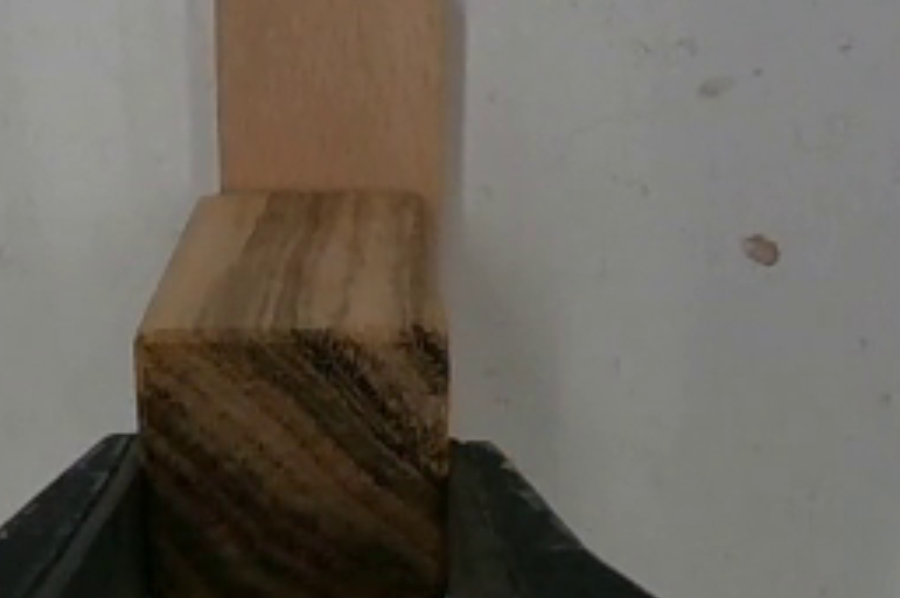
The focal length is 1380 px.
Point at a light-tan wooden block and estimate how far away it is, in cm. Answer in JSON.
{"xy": [327, 57], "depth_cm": 18.3}
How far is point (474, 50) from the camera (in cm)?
19.0
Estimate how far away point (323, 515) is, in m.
0.135
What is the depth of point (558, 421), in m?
0.206
